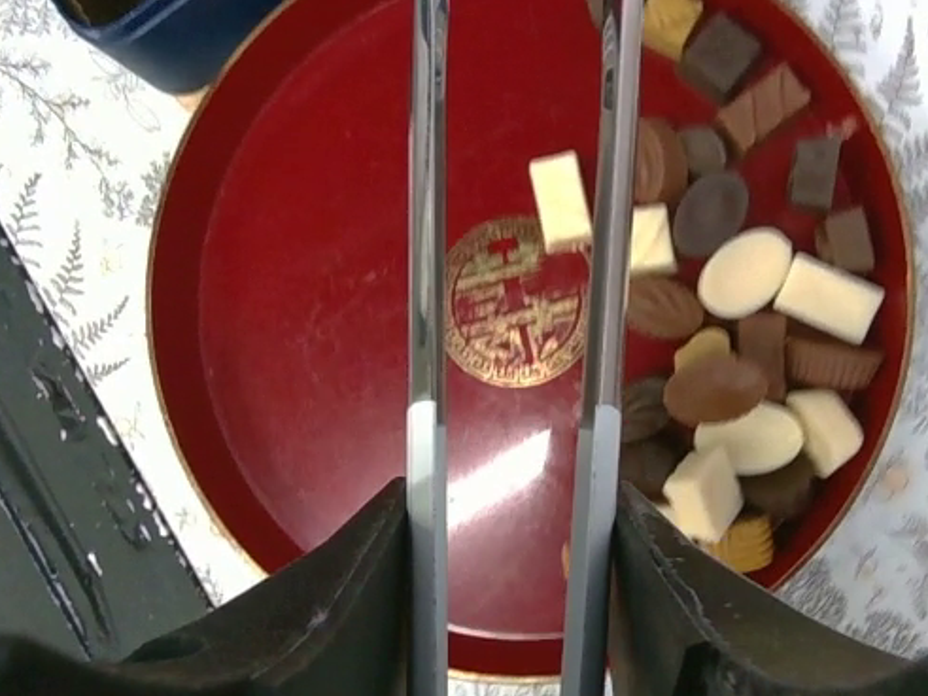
> If the camera pans left, does the blue-rimmed box seen at column 176, row 34 leave the frame later or earlier than whatever is at the centre right now?
later
> If I push the cream-white chocolate seen at column 828, row 299 from its left side, will it move toward the centre or away from the centre of the photo?
away from the centre
> To push the cream-white chocolate seen at column 828, row 299 aside, should the gripper travel along the right or left part of the frame?
right
> Moving the blue-rimmed box seen at column 176, row 34 which way, right or left, would make it more off-centre in the picture?
left
